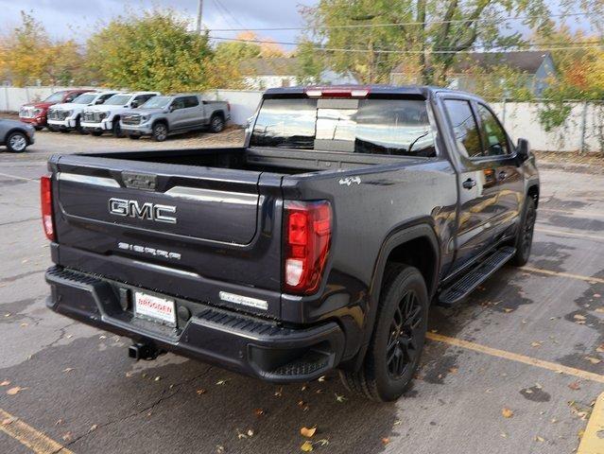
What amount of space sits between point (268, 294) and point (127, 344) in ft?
6.94

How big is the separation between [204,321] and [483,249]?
10.4 feet

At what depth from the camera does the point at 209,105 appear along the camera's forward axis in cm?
2525

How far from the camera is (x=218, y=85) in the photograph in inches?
1168

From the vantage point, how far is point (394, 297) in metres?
3.34

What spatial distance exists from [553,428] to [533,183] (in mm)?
3679

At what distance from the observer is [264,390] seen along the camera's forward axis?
371 centimetres

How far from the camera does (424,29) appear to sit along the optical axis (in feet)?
95.9

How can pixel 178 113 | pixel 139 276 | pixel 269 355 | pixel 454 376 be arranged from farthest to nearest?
pixel 178 113, pixel 454 376, pixel 139 276, pixel 269 355

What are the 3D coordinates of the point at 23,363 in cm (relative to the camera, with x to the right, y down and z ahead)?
(-201, 98, 407)

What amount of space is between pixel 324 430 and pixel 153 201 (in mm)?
1623

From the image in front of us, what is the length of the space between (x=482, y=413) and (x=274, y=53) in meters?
75.4

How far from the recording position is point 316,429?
3266mm

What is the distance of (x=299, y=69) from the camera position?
36.4m

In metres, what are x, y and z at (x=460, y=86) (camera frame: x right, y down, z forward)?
(8.27, -7.31, 29.36)

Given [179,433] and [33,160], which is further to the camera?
[33,160]

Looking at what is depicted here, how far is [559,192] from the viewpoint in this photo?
1277 centimetres

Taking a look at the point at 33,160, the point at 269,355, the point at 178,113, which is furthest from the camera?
the point at 178,113

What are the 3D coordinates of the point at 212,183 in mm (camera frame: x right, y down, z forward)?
(-443, -212, 2781)

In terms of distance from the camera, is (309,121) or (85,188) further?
(309,121)

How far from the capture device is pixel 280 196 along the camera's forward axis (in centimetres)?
261

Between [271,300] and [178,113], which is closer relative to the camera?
[271,300]

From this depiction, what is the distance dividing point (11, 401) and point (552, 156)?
1967 cm
